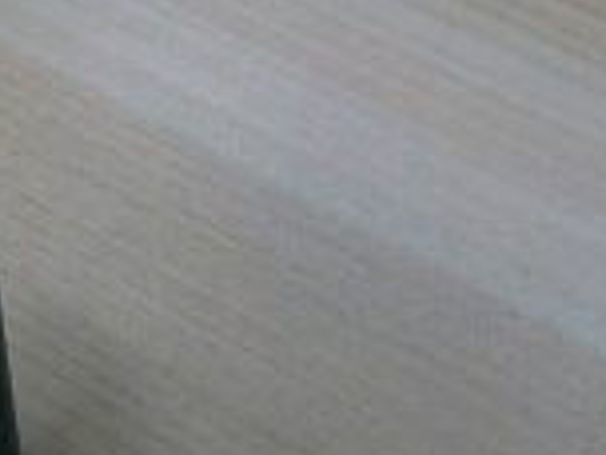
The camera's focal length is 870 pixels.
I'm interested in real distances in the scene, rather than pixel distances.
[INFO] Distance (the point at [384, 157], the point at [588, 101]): 3.0 cm
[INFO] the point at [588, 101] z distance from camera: 11.9 cm
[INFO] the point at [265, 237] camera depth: 11.2 cm
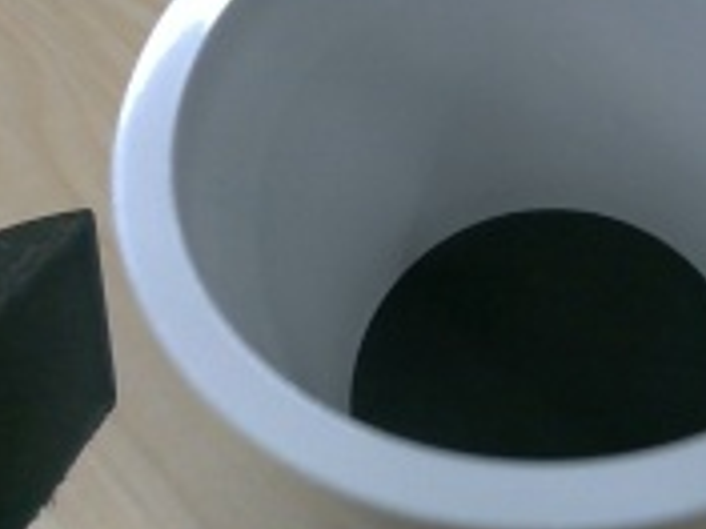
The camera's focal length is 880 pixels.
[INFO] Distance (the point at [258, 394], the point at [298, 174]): 4.6 cm
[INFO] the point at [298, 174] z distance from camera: 12.2 cm
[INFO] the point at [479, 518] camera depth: 7.4 cm
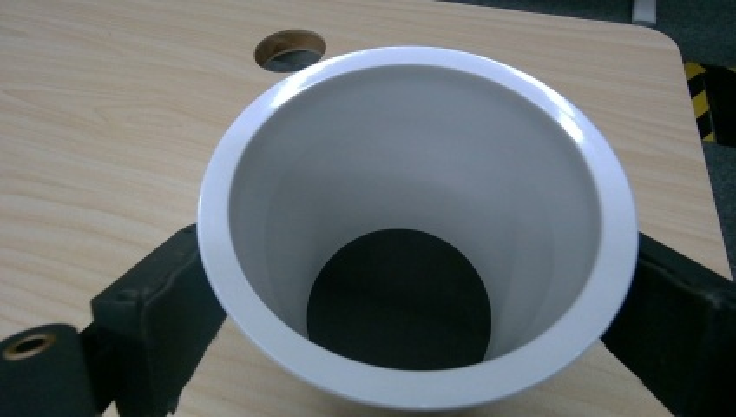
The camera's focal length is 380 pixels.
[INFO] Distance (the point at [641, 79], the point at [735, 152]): 104.3 cm
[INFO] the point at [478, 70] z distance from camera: 8.5 cm
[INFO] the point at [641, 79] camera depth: 23.4 cm
